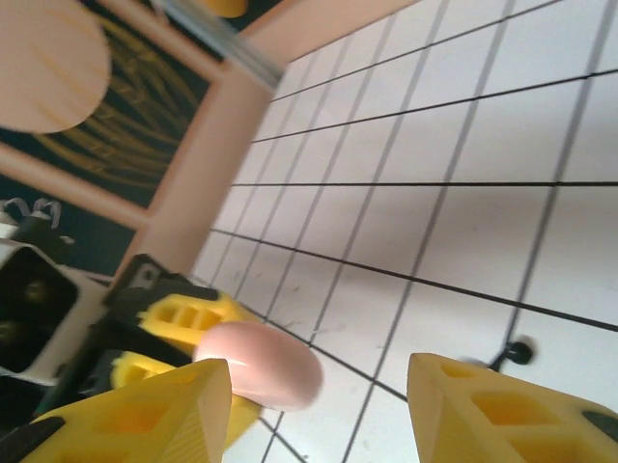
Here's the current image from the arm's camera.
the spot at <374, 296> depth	0.39 m
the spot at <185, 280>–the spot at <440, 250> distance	0.23 m
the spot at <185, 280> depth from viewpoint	0.22 m
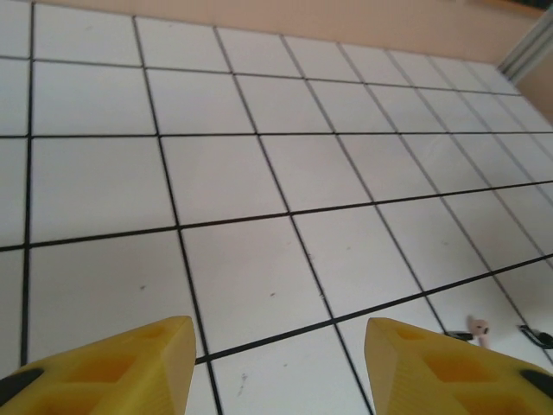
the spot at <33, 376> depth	0.06 m
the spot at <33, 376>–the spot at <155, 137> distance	0.28 m
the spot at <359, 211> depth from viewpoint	0.34 m
